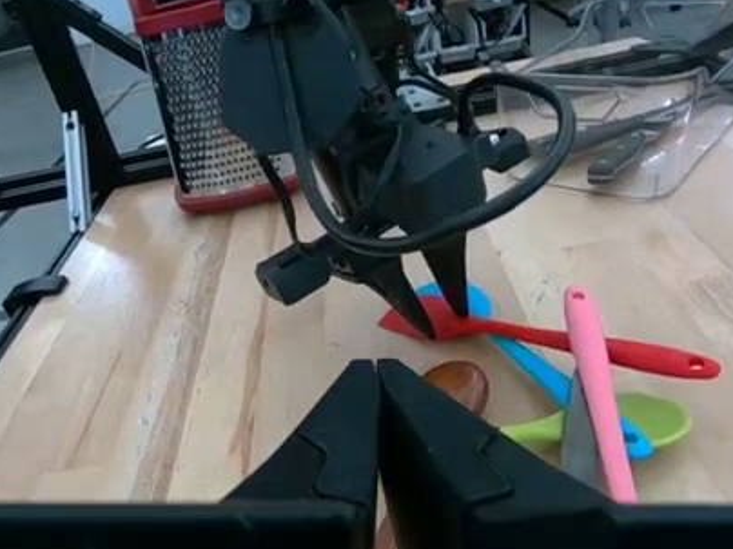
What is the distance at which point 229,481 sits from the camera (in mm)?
334

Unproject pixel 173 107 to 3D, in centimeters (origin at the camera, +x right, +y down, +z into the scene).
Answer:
(-20.1, -17.3, 59.6)

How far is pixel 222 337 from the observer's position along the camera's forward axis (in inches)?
17.61

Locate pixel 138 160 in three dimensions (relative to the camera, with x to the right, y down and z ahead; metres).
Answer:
(-0.311, -0.156, 0.776)

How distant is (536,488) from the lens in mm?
62

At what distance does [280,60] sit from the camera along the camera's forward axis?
0.25 metres

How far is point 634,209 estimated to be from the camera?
0.50 meters

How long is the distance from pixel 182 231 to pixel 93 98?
0.23 metres

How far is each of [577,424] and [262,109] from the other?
218mm

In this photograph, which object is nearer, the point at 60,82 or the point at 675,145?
the point at 675,145

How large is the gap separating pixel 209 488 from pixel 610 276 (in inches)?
12.14

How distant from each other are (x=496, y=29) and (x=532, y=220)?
220.2cm

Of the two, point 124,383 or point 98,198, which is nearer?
point 124,383

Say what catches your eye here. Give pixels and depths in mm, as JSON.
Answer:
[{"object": "green spoon", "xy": [661, 414], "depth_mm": 313}]

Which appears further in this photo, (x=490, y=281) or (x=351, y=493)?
(x=490, y=281)

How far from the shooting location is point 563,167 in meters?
0.58

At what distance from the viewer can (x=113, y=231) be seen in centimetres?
64.9

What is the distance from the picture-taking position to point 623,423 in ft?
0.98
